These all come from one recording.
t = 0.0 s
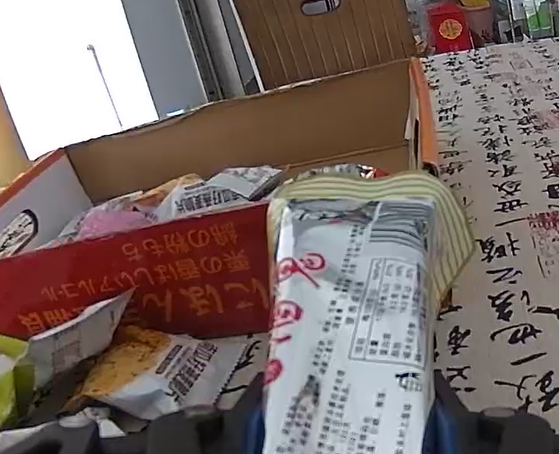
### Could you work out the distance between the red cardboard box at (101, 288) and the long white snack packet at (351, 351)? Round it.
About 19cm

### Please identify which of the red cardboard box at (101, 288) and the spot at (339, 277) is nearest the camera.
The spot at (339, 277)

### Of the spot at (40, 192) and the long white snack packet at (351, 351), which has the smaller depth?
The long white snack packet at (351, 351)

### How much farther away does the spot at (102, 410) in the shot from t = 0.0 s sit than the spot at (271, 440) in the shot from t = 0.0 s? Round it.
About 13cm

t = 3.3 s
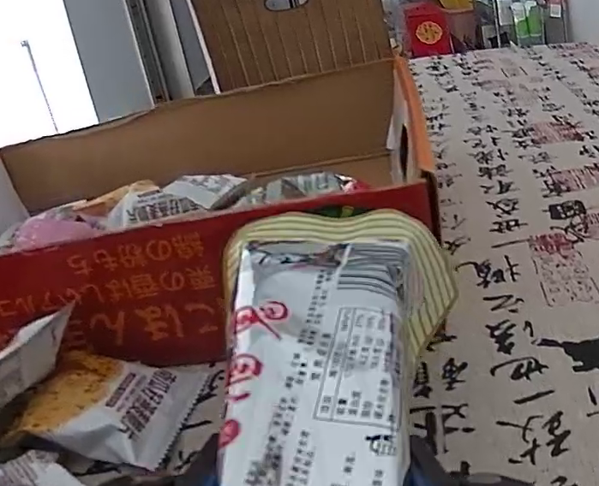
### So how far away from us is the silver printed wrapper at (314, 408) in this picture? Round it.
About 12cm

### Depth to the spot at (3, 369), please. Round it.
About 22cm

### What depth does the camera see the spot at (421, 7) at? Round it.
About 195cm

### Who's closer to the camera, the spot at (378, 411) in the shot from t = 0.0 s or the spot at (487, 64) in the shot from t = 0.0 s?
The spot at (378, 411) in the shot from t = 0.0 s

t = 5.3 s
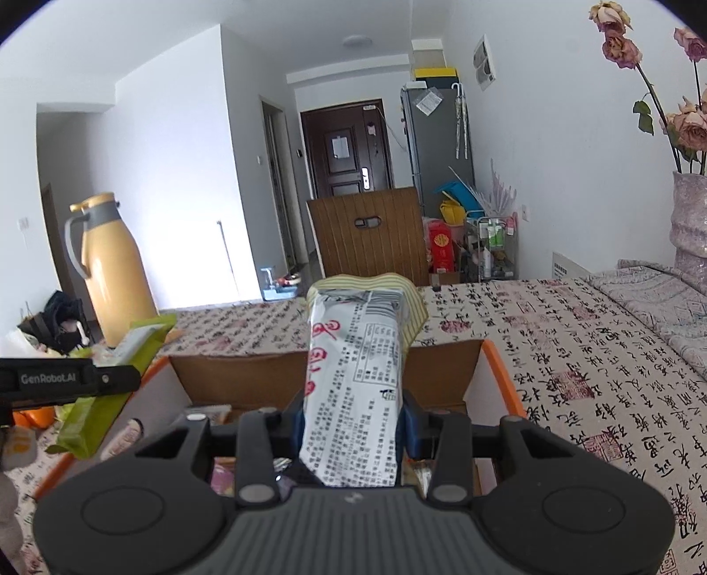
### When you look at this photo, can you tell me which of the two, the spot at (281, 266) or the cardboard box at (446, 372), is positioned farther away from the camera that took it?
The spot at (281, 266)

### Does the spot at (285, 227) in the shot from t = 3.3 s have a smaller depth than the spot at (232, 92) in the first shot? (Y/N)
Y

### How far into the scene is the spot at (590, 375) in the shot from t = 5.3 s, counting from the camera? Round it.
About 29cm

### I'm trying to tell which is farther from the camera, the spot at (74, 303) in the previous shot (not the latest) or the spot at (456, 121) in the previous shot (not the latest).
The spot at (456, 121) in the previous shot (not the latest)

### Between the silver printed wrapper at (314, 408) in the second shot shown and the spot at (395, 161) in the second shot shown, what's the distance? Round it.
About 30cm

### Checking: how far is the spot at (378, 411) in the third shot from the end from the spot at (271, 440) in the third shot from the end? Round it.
About 2cm

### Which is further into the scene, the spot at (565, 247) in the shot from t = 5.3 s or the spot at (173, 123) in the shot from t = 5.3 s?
The spot at (173, 123) in the shot from t = 5.3 s

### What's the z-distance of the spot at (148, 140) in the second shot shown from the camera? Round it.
About 46cm

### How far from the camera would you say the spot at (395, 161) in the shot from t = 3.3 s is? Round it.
About 40cm

